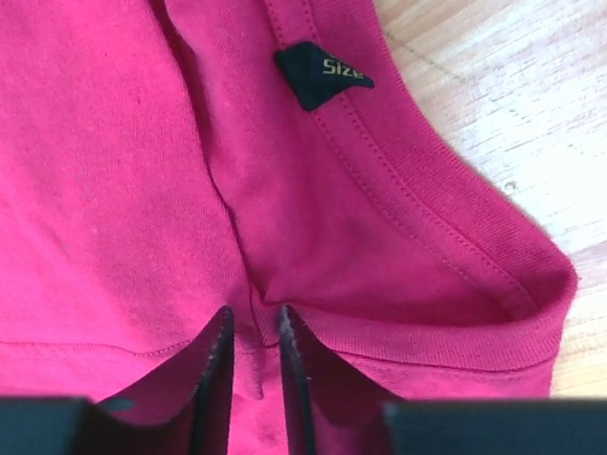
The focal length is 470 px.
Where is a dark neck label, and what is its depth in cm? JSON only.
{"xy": [320, 71], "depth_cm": 11.0}
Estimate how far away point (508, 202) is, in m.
0.118
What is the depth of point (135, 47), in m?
0.118
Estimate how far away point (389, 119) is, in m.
0.114
